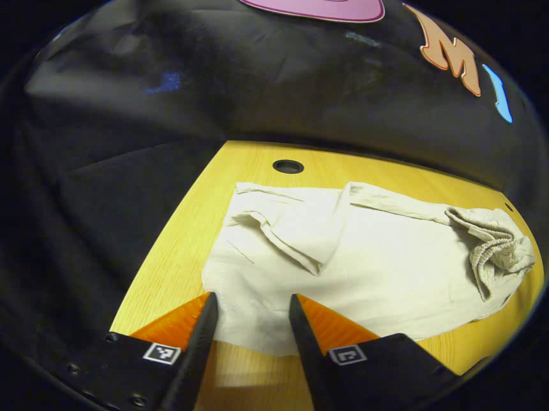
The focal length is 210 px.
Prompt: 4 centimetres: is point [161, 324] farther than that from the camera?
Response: yep

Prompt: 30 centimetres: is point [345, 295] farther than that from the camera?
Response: nope

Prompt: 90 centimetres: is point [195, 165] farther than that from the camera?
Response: nope

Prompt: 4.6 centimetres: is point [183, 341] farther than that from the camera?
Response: yep

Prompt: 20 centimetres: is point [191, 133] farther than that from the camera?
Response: yep

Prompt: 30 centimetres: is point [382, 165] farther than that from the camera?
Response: yep

